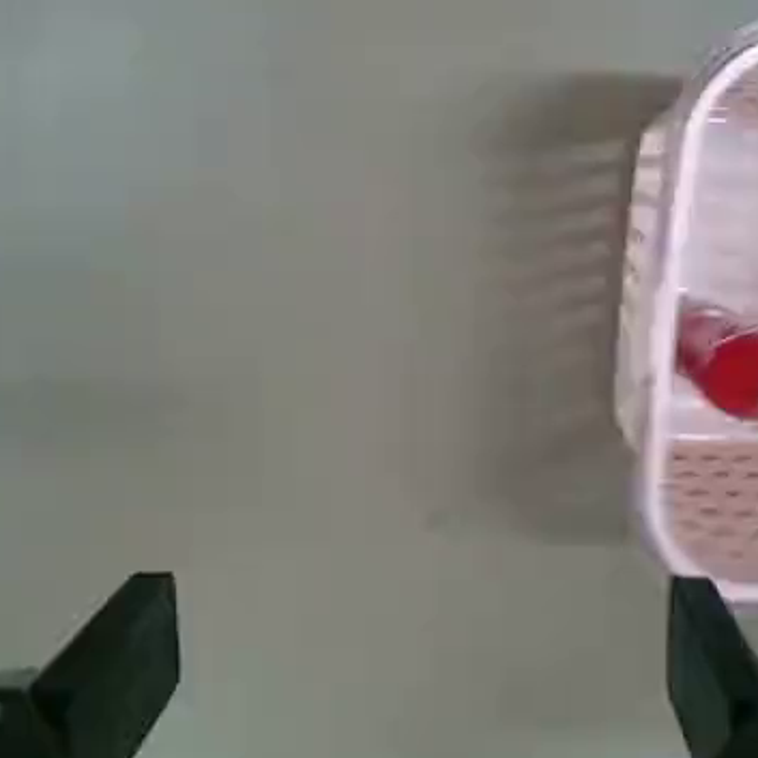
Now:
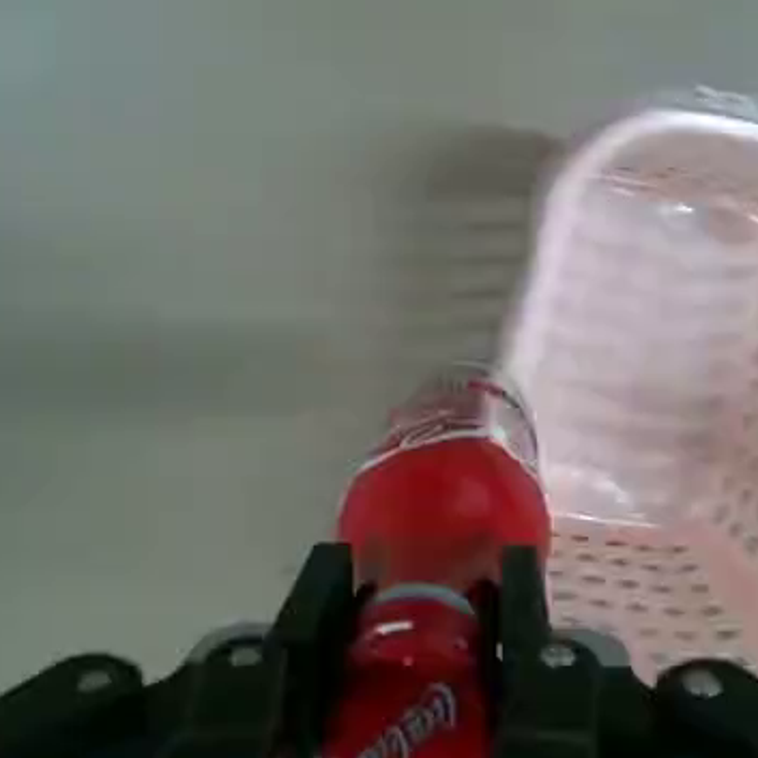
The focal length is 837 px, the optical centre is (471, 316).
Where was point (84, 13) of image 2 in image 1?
[182, 19]
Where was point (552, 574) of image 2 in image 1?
[695, 492]
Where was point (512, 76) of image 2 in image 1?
[595, 21]
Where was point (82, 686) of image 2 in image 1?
on the gripper
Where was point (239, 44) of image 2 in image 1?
[331, 26]
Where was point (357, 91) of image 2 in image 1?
[448, 56]
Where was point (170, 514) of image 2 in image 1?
[320, 481]
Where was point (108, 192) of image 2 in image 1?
[225, 186]
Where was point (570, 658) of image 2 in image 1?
on the gripper
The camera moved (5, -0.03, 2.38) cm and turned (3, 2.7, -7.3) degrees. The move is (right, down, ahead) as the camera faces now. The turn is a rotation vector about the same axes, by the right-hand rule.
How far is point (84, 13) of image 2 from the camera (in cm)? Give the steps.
Match in image 1: (182, 19)
Lens distortion: small
With the camera's turn undone = (182, 19) rotated by (-3, -2.7, 7.3) degrees = (181, 27)
Shift in x = 181 − 84 = 97 px
Pixels from centre = 181 − 471 = -290 px
Depth = (focal length × move right − pixels from centre × move ahead) / shift = (837 × 5 − (-290) × 2.38) / 97 = (4185 − (-690.2)) / 97 = 4875.2 / 97 = 50.3 cm
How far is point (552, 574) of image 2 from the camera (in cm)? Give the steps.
Match in image 1: (695, 492)
Lens distortion: small
With the camera's turn undone = (695, 492) rotated by (-3, -2.7, 7.3) degrees = (629, 561)
Shift in x = 629 − 552 = 77 px
Pixels from centre = 629 − 471 = 158 px
Depth = (focal length × move right − pixels from centre × move ahead) / shift = (837 × 5 − 158 × 2.38) / 77 = (4185 − 376.04) / 77 = 3808.96 / 77 = 49.5 cm
